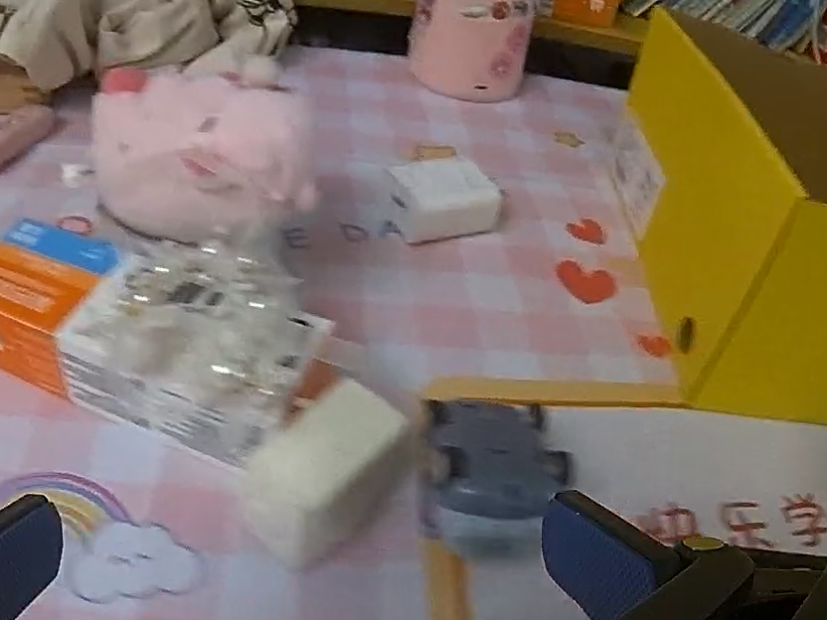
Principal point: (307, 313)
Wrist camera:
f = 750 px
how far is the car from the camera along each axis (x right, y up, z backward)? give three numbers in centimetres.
5.7, -4.7, -21.9
